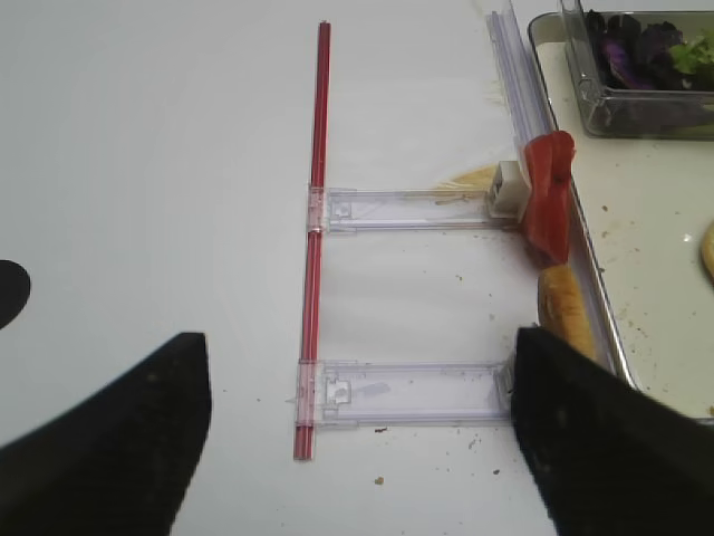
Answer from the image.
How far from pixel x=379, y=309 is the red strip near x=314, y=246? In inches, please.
~2.7in
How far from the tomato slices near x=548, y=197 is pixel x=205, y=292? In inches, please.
~9.2in
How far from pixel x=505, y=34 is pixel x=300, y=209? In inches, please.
~10.6in
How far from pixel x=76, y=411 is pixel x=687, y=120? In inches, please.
~18.2in
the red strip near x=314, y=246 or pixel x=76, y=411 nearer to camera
Pixel x=76, y=411
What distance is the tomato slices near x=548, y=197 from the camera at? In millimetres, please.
~343mm
